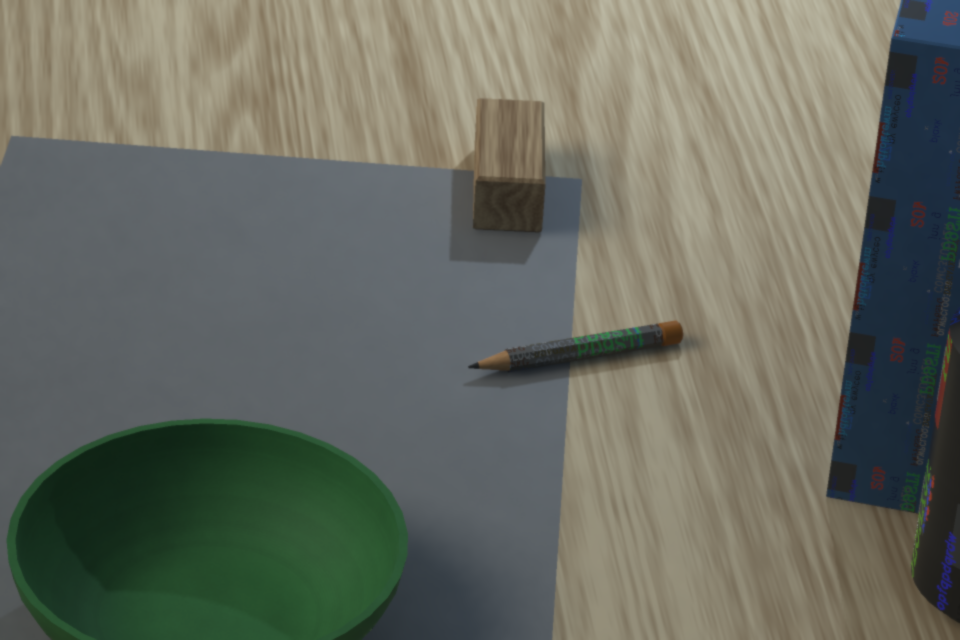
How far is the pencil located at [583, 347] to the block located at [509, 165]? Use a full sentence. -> Measured point to point, the pencil located at [583, 347] and the block located at [509, 165] are 109 millimeters apart.
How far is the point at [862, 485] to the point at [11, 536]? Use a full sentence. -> Measured point to point, the point at [862, 485] and the point at [11, 536] are 318 millimeters apart.
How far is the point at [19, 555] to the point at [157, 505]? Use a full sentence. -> Measured point to point, the point at [19, 555] and the point at [157, 505] are 71 millimeters apart.
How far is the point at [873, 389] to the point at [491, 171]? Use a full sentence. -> Measured point to point, the point at [873, 389] and the point at [491, 171] are 230 millimeters apart.
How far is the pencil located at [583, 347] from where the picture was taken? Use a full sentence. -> The image puts the pencil located at [583, 347] at a depth of 1245 millimeters.
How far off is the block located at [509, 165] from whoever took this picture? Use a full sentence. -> The camera is separated from the block located at [509, 165] by 1319 millimeters.
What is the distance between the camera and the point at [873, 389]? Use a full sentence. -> By my estimate, the point at [873, 389] is 1152 millimeters from the camera.
